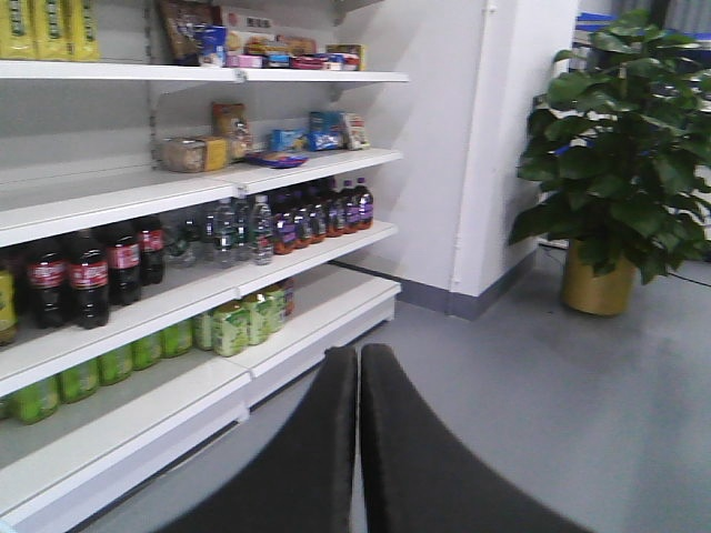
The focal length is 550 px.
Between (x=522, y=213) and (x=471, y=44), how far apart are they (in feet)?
2.634

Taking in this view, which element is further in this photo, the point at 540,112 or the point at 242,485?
the point at 540,112

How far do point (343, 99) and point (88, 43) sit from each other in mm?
1336

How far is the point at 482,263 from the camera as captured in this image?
2.280 m

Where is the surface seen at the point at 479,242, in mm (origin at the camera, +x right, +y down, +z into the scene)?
(517, -25, 2256)

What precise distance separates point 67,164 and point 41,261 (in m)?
0.307

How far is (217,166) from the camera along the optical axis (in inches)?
65.28

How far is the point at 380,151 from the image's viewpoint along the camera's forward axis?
7.140 ft

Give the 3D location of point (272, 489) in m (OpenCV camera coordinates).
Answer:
(-0.010, 0.029, 0.067)

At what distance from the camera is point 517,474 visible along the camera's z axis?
145.1cm

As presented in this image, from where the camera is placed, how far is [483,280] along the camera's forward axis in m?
2.340

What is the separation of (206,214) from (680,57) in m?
1.813

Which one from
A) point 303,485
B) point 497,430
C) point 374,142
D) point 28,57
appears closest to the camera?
point 303,485

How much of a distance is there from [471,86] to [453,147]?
0.243 meters

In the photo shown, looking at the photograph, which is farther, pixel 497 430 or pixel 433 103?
pixel 433 103

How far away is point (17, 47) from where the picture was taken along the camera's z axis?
1093 millimetres

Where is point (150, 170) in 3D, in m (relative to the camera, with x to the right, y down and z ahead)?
(-0.593, -0.229, 1.610)

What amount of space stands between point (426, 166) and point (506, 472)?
49.79 inches

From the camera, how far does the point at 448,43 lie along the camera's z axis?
6.948ft

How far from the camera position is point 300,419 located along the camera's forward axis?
0.283 ft

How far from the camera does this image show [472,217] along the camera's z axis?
2243mm

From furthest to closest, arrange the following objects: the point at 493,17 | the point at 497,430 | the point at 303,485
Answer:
the point at 493,17 → the point at 497,430 → the point at 303,485
